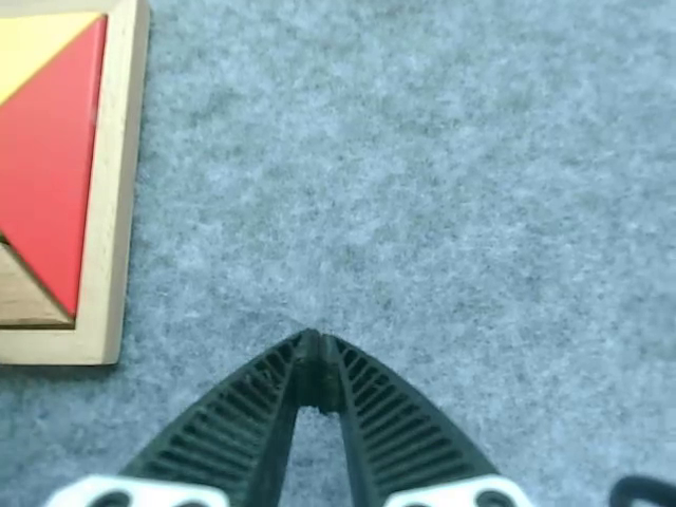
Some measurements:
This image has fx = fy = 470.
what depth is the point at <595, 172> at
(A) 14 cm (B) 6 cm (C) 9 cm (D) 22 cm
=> (A) 14 cm
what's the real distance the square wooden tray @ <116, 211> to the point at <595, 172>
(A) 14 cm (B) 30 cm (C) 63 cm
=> (A) 14 cm
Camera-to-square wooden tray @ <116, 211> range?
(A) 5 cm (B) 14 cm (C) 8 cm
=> (B) 14 cm
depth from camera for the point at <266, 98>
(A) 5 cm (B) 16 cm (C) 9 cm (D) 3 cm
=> (B) 16 cm
